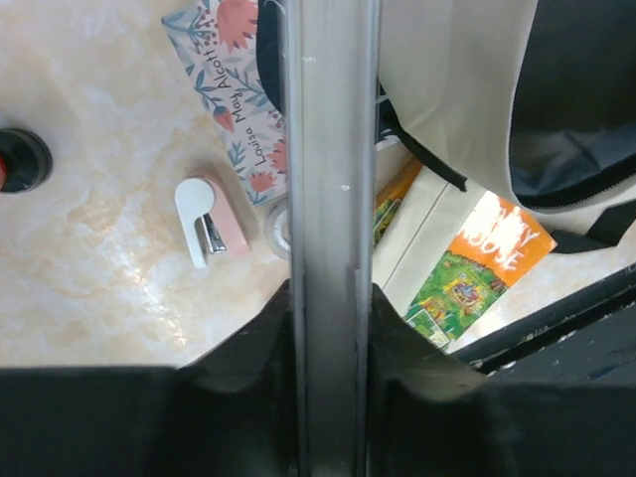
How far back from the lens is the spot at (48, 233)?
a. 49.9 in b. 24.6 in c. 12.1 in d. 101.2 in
c. 12.1 in
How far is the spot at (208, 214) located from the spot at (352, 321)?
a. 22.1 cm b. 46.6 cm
a. 22.1 cm
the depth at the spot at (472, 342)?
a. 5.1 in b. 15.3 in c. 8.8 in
b. 15.3 in
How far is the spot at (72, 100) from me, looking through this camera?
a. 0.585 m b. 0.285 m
b. 0.285 m
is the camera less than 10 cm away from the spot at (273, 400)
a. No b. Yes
b. Yes
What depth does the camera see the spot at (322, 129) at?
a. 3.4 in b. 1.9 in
a. 3.4 in
